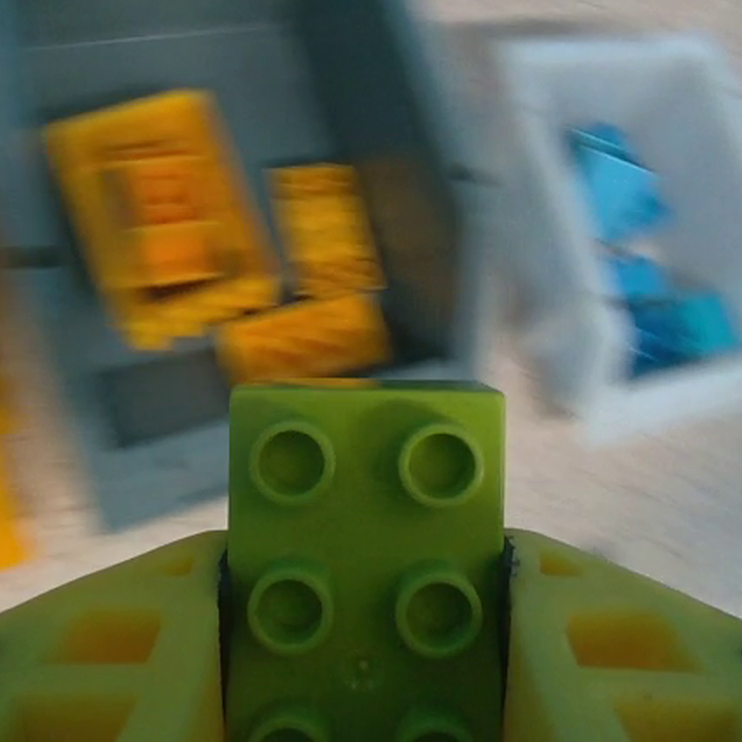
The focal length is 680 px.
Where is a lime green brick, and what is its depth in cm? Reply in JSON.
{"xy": [364, 539], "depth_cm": 7.5}
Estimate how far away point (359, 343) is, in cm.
30.0
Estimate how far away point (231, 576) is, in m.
0.075
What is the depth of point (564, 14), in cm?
42.5
